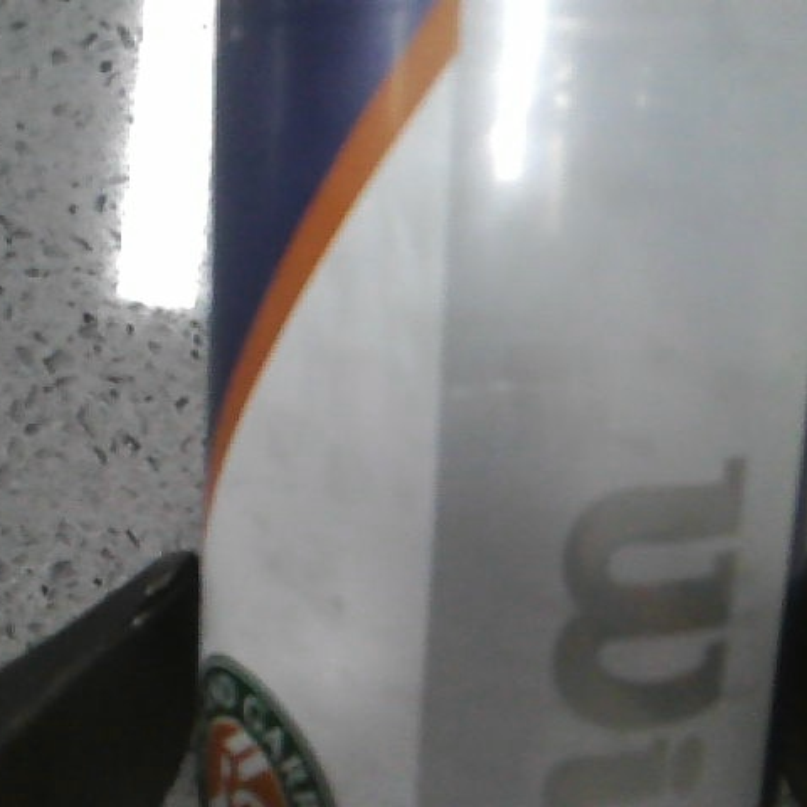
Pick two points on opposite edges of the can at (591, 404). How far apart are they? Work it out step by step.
Actual span: about 5.7 cm
Endpoints: (213, 395), (806, 410)
Span in the image = sqrt((806 - 213)^2 + (410 - 395)^2) = 593 px
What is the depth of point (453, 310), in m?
0.07
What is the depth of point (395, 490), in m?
0.08
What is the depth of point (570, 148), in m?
0.07
